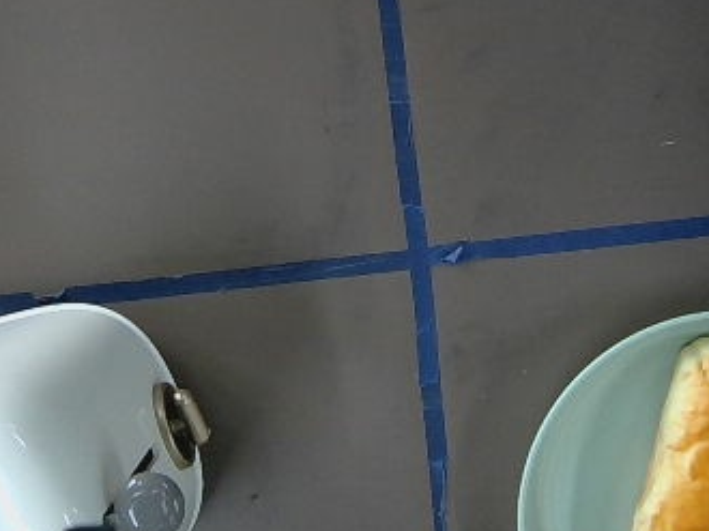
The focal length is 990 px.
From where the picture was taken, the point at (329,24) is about 19 in away.
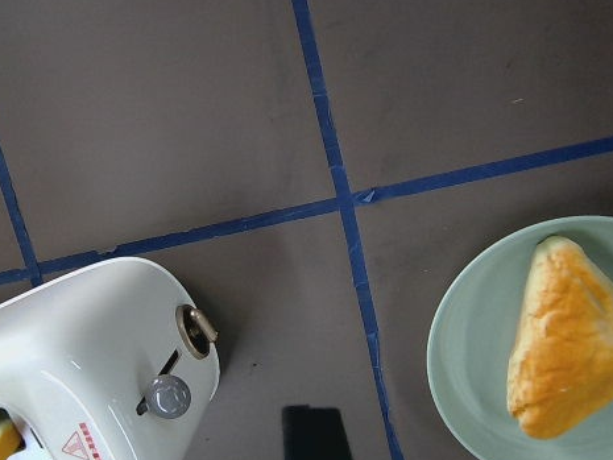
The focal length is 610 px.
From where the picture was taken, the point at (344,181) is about 17 in away.
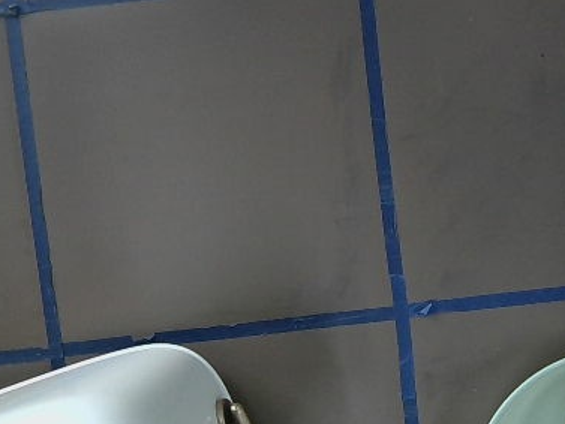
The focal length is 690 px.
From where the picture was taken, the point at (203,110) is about 19 in away.
